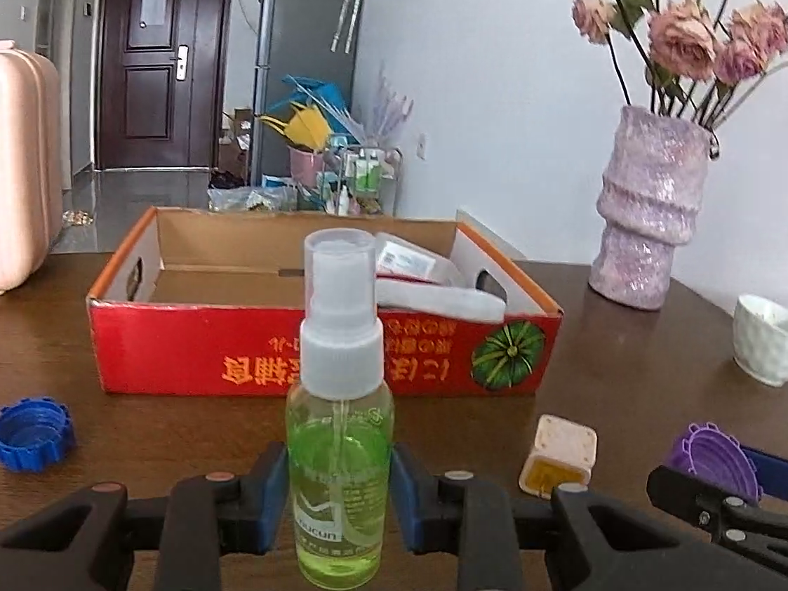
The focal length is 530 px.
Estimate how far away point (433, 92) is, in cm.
169.4
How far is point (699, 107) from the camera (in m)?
0.444
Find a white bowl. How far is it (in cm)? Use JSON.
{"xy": [770, 346], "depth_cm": 40.7}
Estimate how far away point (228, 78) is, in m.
4.099
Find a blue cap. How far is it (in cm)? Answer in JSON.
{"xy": [29, 434], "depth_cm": 26.8}
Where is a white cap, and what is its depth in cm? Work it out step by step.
Pixel: (342, 330)
Endpoints: (342, 229), (342, 400)
Apparent size = 400 - 229 = 171 px
True size ≈ 4.0 cm
Distance from the camera = focal length * true size / apparent size = 530 * 4.0 / 171 = 12.4 cm
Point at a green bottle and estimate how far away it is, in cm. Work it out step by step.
Pixel: (342, 406)
Endpoints: (286, 410), (393, 410)
Apparent size = 393 - 286 = 107 px
True size ≈ 2.7 cm
Distance from the camera = focal length * true size / apparent size = 530 * 2.7 / 107 = 13.4 cm
